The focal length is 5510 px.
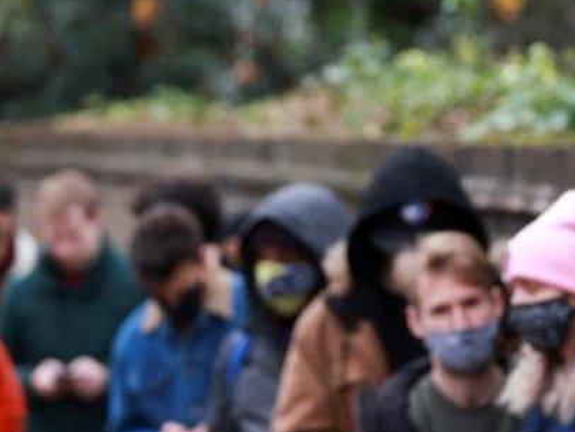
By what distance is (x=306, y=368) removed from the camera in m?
16.9

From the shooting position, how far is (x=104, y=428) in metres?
22.9

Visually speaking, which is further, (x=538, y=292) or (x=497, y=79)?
(x=497, y=79)

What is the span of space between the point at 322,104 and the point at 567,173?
12.7 m

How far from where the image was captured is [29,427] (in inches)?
917

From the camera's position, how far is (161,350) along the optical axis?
21.0m

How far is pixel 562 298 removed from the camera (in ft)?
45.9

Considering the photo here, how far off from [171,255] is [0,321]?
3.15 m

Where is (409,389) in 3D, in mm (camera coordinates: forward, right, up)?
(15230, 337, -480)

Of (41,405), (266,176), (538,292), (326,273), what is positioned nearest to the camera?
(538,292)

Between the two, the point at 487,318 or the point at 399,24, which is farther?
the point at 399,24

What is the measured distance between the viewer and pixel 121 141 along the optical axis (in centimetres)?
3588

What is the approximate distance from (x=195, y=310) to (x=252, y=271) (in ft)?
7.60

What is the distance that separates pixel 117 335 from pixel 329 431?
6262 mm

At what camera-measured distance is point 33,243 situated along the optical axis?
2844 cm

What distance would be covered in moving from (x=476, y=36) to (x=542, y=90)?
8.08 m

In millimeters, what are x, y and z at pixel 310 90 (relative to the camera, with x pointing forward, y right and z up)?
(34195, 146, 778)

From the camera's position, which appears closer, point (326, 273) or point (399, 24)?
point (326, 273)

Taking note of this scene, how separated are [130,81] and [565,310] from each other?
3804cm

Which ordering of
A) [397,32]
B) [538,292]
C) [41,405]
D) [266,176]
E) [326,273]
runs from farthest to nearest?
[397,32] → [266,176] → [41,405] → [326,273] → [538,292]

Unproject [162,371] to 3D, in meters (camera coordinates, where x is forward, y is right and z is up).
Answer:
(20.92, -0.47, -0.59)

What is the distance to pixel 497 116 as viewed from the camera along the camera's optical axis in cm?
2394

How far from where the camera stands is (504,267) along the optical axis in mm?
14773
